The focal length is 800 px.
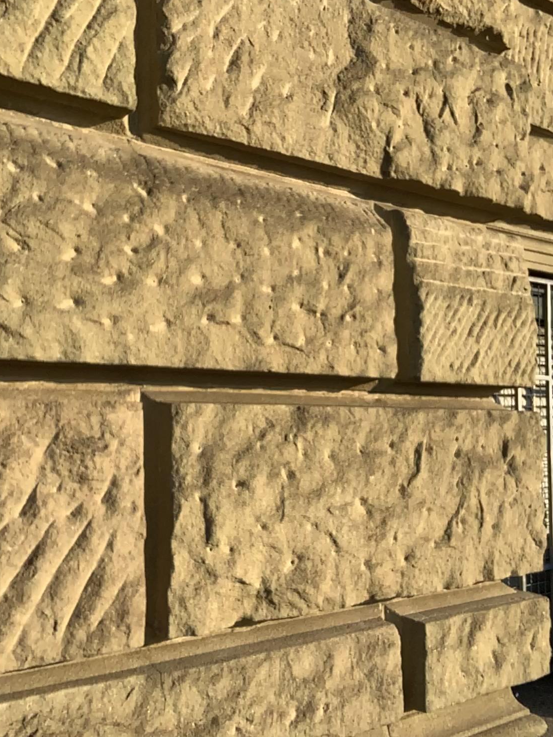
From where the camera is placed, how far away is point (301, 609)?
1.73m

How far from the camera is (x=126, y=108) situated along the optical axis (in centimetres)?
157

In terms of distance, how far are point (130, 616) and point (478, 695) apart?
1044 mm

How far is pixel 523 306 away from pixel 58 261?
1.34 meters

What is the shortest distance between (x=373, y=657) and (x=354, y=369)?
0.65 metres

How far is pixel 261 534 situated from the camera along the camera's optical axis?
164 cm

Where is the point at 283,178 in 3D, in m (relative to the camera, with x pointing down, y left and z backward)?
(-0.43, -0.02, -1.80)

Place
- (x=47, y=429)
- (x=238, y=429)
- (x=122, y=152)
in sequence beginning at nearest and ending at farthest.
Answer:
(x=47, y=429) → (x=122, y=152) → (x=238, y=429)

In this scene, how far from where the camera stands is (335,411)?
178 cm

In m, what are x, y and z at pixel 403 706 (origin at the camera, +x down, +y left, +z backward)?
(0.78, -0.29, -1.86)

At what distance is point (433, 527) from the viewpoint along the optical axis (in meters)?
1.94

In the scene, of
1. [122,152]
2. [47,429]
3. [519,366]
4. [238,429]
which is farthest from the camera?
[519,366]

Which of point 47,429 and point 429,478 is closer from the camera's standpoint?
point 47,429

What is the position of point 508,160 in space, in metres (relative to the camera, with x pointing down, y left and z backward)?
(-0.61, -0.68, -2.33)

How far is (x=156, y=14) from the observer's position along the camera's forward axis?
5.26ft

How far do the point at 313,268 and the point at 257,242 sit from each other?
0.16m

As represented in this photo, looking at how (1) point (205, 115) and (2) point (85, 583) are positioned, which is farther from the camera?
(1) point (205, 115)

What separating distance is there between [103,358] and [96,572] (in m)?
0.37

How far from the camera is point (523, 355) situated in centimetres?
219

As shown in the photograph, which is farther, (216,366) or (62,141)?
(216,366)

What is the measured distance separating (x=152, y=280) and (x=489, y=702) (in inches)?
56.0

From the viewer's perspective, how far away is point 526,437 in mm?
2162

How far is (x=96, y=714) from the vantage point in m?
1.41
